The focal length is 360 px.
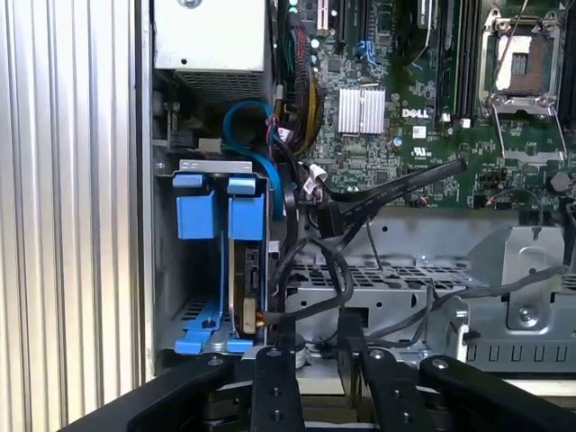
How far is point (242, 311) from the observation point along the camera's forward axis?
0.229 m

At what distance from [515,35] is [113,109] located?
40.2 cm

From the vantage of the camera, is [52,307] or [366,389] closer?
[366,389]

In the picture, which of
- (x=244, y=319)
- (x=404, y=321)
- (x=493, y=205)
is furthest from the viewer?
(x=493, y=205)

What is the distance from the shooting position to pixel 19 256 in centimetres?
37.2

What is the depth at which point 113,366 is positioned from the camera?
15.21 inches

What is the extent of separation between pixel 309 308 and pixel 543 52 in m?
0.333

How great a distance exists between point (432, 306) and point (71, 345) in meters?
0.369

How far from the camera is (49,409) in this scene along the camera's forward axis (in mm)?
387

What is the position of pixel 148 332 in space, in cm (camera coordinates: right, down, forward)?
(-8.4, 6.8, 21.3)

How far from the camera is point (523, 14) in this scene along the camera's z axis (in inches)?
13.26

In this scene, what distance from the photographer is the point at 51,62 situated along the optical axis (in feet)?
1.162

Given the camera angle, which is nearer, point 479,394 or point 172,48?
point 479,394

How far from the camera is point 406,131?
1.142 feet

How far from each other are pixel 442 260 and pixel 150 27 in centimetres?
33.6

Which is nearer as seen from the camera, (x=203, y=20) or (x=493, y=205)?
(x=203, y=20)

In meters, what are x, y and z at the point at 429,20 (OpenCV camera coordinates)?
(0.107, -0.152, 0.268)

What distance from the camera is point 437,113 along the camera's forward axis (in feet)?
1.113

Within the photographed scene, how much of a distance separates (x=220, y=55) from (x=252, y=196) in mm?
83

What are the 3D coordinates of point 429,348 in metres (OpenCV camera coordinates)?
(0.110, 0.100, 0.275)

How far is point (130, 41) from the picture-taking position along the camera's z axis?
355mm

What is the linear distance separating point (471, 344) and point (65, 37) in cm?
47.3

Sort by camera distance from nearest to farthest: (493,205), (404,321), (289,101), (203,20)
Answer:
(203,20) → (404,321) → (289,101) → (493,205)
